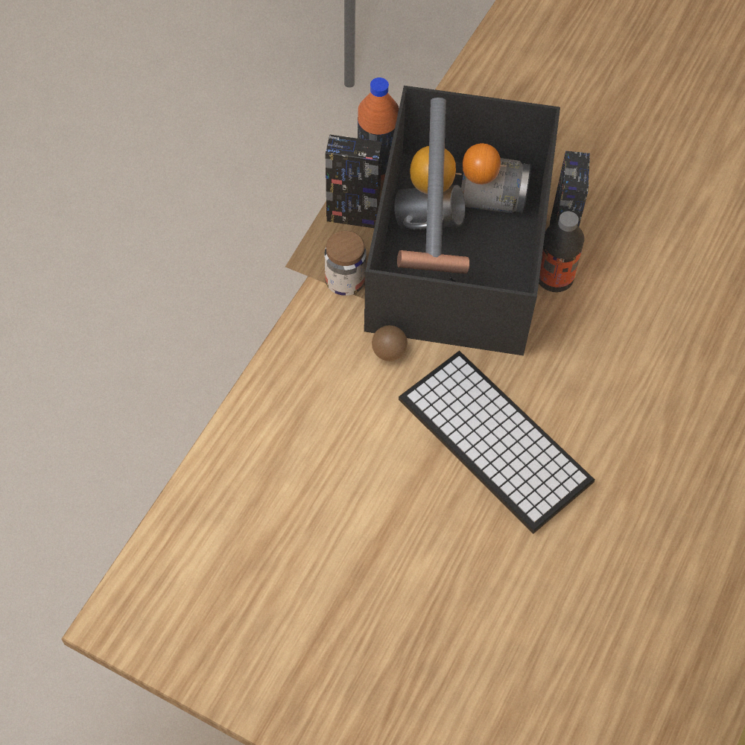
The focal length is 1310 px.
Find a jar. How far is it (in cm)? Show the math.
Position in the image: (345, 263)
Edges: (345, 231), (345, 295)
Size in pixels = 295 - 231 = 64 px
Real size ≈ 10.8 cm
Depth = focal length × real size / size in pixels = 1310 × 10.8 / 64 = 221.1 cm
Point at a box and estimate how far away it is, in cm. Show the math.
Position in the image: (353, 180)
Edges: (326, 180), (380, 182)
Size in pixels = √((380 - 326)² + (182 - 180)²) = 54 px
Real size ≈ 9.0 cm
Depth = focal length × real size / size in pixels = 1310 × 9.0 / 54 = 218.3 cm
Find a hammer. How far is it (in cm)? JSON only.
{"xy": [434, 205], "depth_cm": 204.5}
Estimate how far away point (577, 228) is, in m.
2.059
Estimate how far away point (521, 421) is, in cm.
201.8
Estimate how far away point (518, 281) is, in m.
2.167
